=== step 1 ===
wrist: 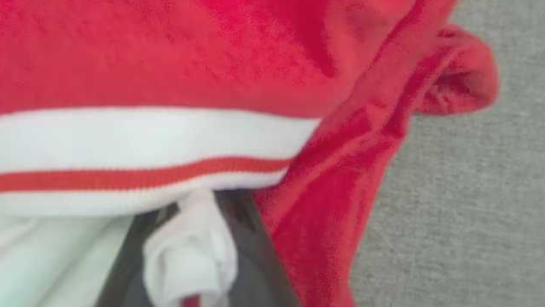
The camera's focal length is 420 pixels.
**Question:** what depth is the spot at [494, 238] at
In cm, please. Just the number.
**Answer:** 12.9

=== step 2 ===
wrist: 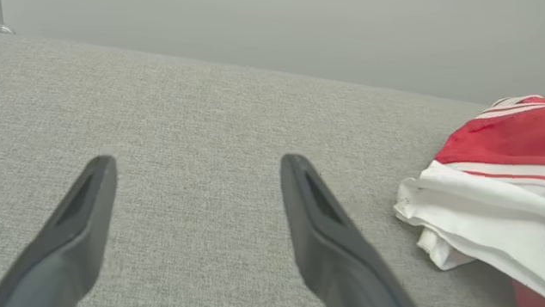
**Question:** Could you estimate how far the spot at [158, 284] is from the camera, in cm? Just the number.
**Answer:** 20.9

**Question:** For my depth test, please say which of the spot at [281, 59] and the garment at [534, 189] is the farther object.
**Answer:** spot at [281, 59]

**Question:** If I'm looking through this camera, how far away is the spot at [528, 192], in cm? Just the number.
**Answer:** 26.7

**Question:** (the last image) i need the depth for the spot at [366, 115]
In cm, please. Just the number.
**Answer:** 41.1

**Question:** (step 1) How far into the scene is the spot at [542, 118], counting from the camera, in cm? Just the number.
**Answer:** 13.6

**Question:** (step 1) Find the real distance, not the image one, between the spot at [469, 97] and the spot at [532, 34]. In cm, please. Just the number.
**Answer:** 3.1

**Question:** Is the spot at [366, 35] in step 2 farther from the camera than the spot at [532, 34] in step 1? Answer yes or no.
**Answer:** yes

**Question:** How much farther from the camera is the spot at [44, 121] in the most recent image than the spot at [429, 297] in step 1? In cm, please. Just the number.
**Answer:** 15.9

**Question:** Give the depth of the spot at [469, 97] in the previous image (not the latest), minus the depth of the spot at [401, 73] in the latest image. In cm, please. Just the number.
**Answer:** -59.3

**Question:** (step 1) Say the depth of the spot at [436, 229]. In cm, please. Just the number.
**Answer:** 12.7

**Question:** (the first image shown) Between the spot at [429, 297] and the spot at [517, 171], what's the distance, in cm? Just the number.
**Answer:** 4.3

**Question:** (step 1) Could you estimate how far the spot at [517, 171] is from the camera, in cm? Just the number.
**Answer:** 13.3

